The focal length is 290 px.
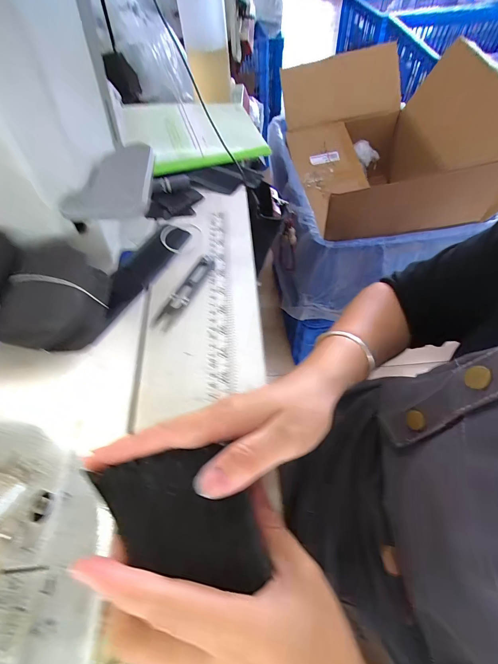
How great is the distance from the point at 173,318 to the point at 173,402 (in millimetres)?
90

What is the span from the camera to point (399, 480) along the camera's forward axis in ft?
0.77

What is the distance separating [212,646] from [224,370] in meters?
0.17

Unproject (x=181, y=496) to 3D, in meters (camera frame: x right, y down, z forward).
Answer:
(-0.037, 0.090, 0.160)

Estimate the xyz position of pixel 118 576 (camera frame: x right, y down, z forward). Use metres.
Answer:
(-0.058, 0.110, 0.131)

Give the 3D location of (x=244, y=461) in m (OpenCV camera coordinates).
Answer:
(-0.002, 0.070, 0.157)

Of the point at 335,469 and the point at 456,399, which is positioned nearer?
the point at 456,399

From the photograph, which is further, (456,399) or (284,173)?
(284,173)

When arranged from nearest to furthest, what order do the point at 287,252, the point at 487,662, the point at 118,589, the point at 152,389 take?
1. the point at 118,589
2. the point at 487,662
3. the point at 152,389
4. the point at 287,252

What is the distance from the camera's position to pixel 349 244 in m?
0.58

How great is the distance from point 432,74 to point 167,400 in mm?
915

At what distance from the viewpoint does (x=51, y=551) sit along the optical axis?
0.20m

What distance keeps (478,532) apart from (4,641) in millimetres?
271

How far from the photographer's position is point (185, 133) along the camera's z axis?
438mm

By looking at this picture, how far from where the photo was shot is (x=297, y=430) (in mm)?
170

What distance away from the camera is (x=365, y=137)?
2.660 ft

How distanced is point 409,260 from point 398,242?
44 millimetres

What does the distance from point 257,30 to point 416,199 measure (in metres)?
1.23

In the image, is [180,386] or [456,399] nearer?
[456,399]

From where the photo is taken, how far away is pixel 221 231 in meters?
0.37

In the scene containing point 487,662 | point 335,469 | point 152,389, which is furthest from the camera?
point 335,469

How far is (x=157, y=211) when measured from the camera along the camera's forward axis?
388mm

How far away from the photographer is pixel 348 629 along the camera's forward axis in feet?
0.50
